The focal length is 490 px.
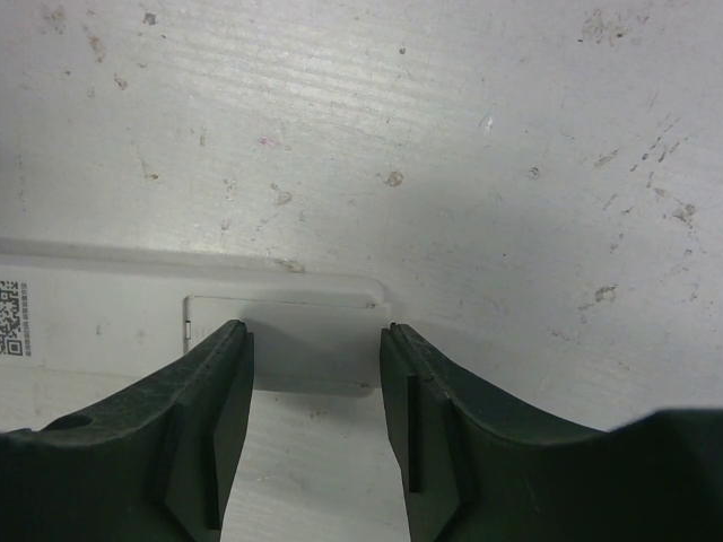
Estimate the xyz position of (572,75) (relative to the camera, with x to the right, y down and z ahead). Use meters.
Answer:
(0.063, -0.059, 0.152)

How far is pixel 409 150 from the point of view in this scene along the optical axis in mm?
158

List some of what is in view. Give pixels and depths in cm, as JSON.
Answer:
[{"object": "remote control", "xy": [122, 316], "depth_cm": 14.9}]

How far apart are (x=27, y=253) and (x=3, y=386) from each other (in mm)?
55

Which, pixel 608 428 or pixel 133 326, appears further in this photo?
pixel 608 428

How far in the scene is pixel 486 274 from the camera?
6.47 inches

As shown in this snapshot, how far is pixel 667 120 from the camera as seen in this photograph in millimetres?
154

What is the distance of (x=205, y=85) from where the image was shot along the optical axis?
0.510 feet

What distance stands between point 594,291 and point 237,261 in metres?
0.119

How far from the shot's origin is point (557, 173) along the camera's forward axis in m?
0.158

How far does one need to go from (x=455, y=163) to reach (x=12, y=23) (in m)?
0.154

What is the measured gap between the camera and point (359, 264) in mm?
165

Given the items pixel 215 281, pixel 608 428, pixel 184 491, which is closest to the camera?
pixel 184 491

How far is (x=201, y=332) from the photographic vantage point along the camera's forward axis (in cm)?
14.9

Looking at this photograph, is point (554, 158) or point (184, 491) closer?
point (184, 491)

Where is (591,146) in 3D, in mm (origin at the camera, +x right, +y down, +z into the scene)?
(70, -39, 156)

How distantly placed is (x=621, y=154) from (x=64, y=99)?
181 mm

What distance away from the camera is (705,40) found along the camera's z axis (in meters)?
0.149
